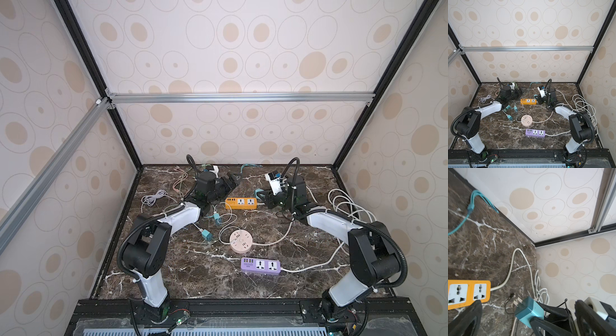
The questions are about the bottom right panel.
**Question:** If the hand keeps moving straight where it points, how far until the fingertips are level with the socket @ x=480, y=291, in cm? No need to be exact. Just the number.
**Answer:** 10

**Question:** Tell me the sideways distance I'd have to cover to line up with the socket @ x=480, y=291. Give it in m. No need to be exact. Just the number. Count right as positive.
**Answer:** -0.11

